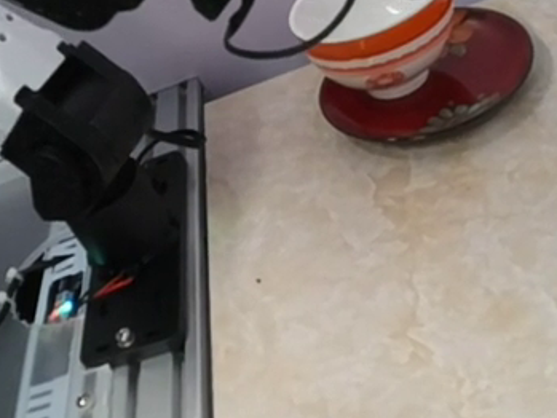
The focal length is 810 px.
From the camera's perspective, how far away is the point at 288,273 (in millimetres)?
507

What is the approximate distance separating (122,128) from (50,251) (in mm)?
182

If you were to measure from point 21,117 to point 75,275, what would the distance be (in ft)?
0.546

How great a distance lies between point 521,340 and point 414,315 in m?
0.063

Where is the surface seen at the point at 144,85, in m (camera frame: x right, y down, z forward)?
(-0.124, -0.114, 0.740)

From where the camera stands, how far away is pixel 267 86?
2.229 feet

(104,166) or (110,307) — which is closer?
(104,166)

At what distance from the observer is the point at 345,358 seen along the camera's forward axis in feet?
1.448

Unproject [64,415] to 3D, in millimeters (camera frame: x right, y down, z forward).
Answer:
(-130, 127, 482)

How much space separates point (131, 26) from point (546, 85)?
0.360 meters

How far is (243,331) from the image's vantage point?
48.4cm

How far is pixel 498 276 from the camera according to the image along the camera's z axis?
444mm

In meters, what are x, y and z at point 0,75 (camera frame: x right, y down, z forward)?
(-0.158, -0.076, 0.446)

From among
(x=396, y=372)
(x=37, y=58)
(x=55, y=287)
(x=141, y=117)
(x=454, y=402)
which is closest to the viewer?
(x=454, y=402)

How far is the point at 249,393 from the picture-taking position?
0.448 metres

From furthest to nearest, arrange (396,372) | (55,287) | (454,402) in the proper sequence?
(55,287)
(396,372)
(454,402)

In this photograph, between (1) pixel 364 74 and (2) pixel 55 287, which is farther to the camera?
(2) pixel 55 287

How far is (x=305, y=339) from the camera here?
1.516ft

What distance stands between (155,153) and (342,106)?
16.5cm

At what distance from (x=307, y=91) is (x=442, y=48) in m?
0.134

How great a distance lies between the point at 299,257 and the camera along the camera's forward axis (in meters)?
0.513

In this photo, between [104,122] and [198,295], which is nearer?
[104,122]

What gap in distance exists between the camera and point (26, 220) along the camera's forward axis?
0.661 metres
